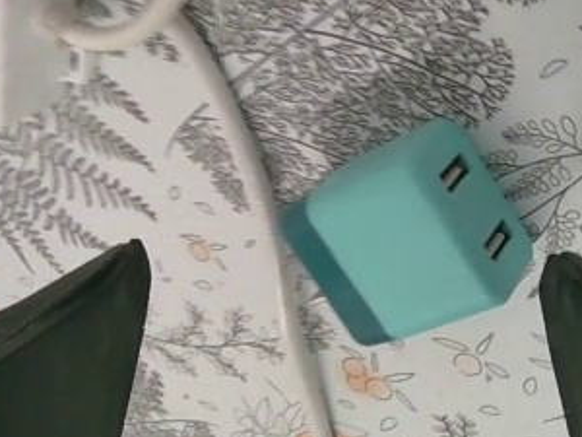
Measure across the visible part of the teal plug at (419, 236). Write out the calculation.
Actual span ≈ 4.7 cm
Opposite edges: (327, 295), (497, 187)
Span in the image = √((497 - 327)² + (295 - 187)²) = 201 px
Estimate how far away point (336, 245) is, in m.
0.173
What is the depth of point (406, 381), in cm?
22.6
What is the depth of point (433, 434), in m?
0.231
